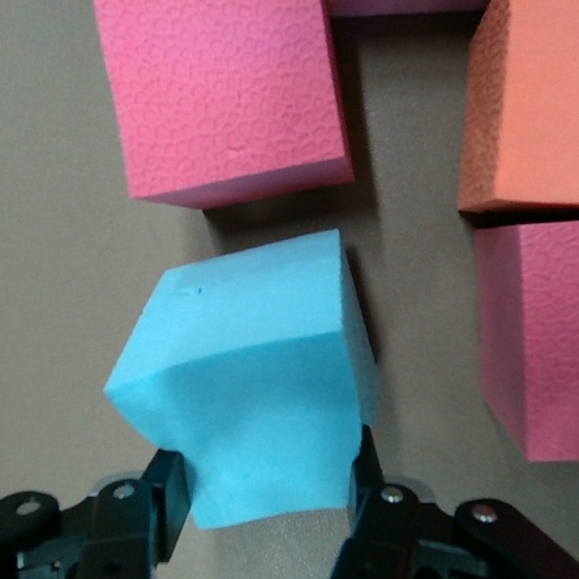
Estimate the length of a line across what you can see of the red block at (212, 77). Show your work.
Physical size ≈ 5.9 cm
Opposite edges: (113, 96), (333, 54)
Apparent size = √((333 - 113)² + (96 - 54)²) = 224 px
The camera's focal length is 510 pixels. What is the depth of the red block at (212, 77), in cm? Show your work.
Depth = focal length · physical size / apparent size = 510 · 5.9 / 224 = 13.4 cm
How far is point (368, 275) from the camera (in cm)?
18.9
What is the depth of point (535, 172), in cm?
12.3
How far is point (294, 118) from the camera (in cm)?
12.9
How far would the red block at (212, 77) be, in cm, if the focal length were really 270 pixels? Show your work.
Depth = focal length · physical size / apparent size = 270 · 5.9 / 224 = 7.1 cm
